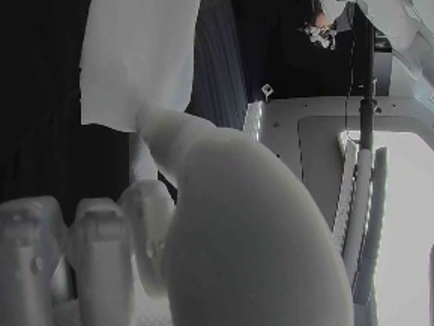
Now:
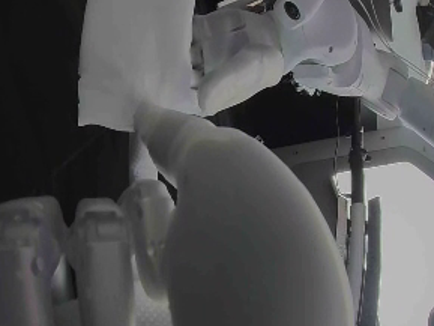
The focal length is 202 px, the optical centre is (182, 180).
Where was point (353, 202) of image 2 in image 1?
[361, 148]
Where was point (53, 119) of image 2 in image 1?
[64, 45]
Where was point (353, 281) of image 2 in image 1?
[356, 224]
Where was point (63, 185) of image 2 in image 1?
[75, 111]
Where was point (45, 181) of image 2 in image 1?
[57, 106]
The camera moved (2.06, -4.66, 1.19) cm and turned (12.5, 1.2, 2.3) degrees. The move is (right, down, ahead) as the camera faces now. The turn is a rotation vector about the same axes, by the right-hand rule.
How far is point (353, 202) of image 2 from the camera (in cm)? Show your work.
Same point in image 1: (361, 148)
Lens distortion: too large to triangulate
Depth by eye ≈ 48.5 cm
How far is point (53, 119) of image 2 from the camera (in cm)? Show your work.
Same point in image 1: (64, 45)
Lens distortion: too large to triangulate
Depth by eye ≈ 53.7 cm
